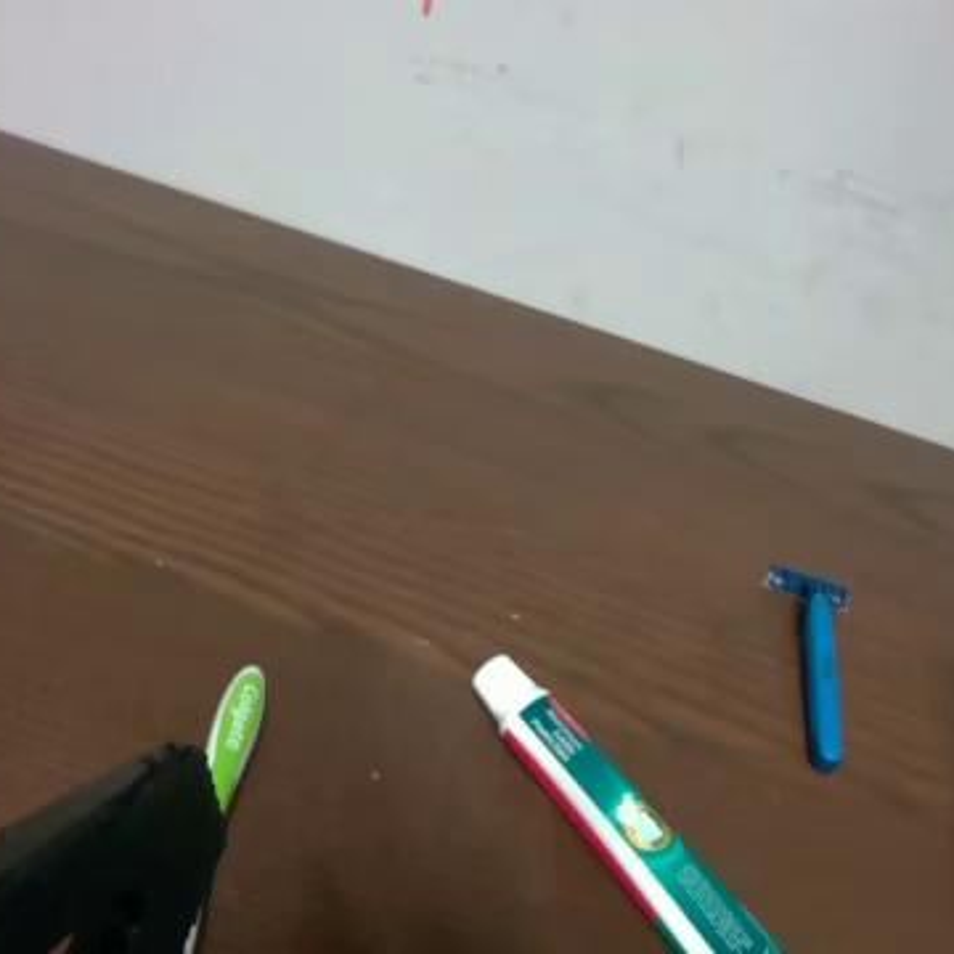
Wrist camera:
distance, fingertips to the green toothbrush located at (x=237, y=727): 204 mm
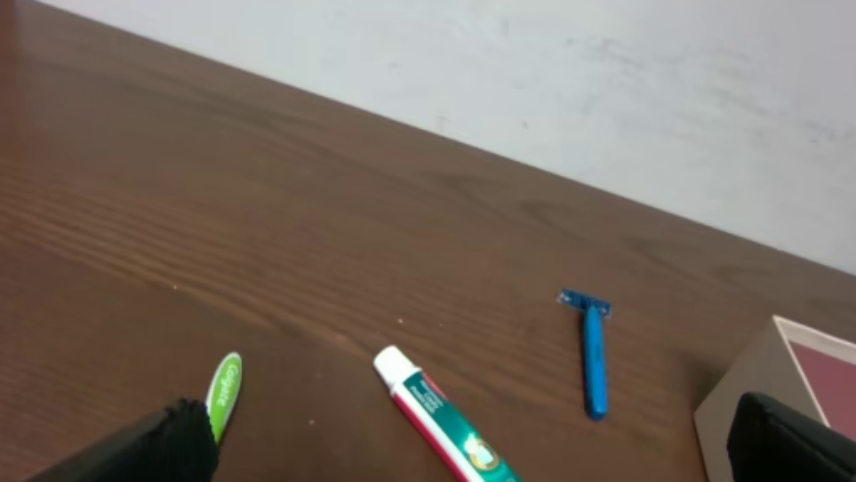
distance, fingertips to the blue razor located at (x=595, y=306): 325 mm
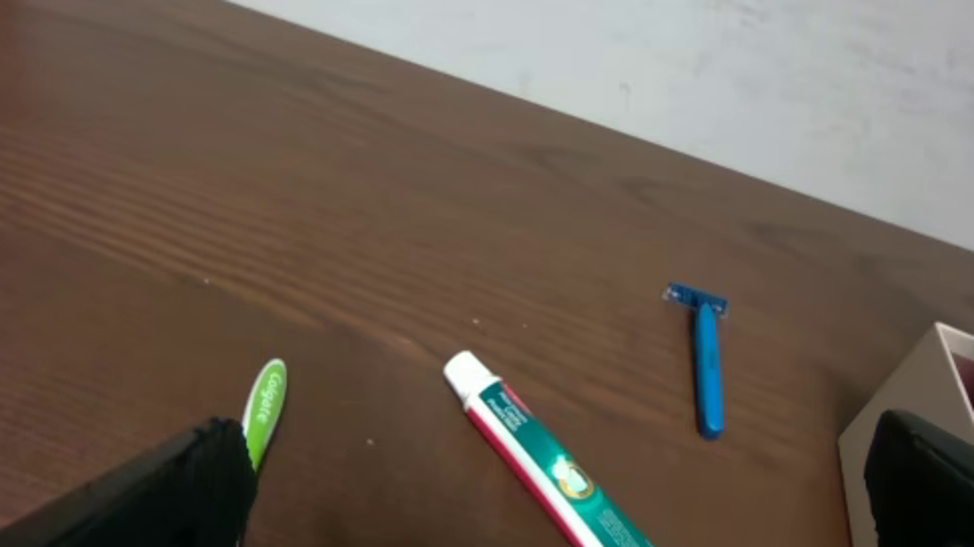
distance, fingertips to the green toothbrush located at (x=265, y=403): 204 mm
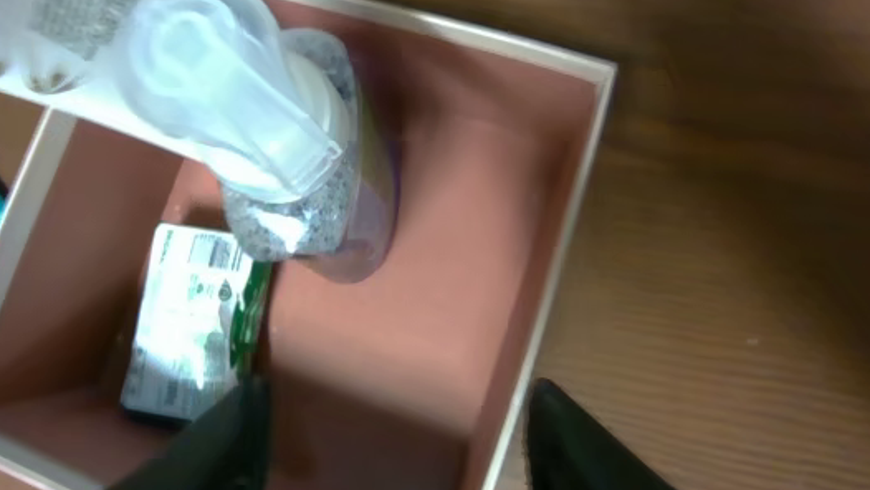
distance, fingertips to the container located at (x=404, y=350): 162 mm
